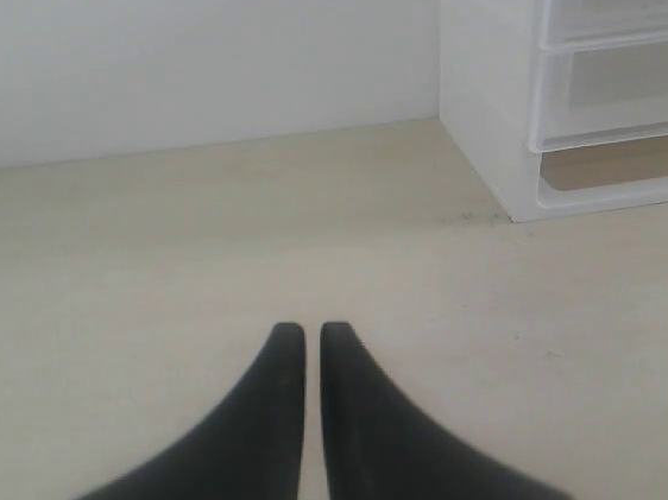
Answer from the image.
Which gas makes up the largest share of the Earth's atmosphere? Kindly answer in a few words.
Nitrogen

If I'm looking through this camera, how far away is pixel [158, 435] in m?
Estimated at 0.328 m.

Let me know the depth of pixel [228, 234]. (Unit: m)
Estimated at 0.494 m.

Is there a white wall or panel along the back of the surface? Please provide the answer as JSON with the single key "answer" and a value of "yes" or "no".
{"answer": "yes"}

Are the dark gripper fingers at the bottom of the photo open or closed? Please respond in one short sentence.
The gripper appears to be nearly closed, with only a narrow gap between its fingers.

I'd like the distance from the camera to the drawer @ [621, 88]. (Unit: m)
Maybe 0.430 m.

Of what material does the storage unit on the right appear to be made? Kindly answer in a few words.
White and translucent plastic

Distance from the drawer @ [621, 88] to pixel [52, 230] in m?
0.484 m or so.

